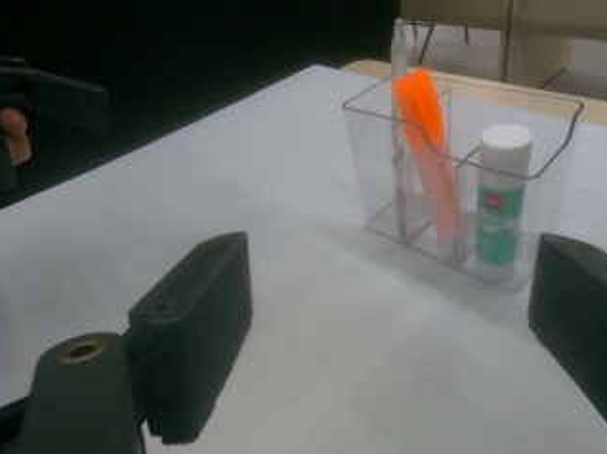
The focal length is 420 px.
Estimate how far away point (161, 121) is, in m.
0.668
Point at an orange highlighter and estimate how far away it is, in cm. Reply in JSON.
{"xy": [413, 88], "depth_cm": 23.3}
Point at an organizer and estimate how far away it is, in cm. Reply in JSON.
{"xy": [478, 109], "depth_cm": 26.6}
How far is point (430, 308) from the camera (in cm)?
26.0
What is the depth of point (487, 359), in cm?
22.7
